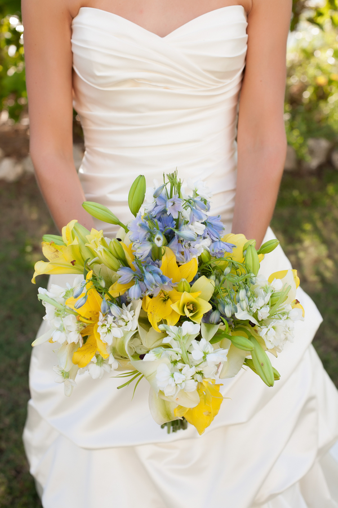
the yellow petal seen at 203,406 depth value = 871 mm.
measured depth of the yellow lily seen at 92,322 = 870 mm.
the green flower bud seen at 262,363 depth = 865 mm.
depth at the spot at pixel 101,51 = 1205 mm.
